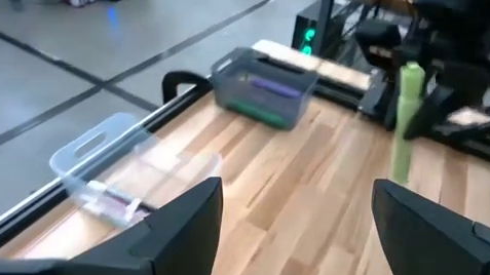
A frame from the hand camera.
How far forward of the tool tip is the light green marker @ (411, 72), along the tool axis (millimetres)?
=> 201
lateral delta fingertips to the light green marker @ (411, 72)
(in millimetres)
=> right 112
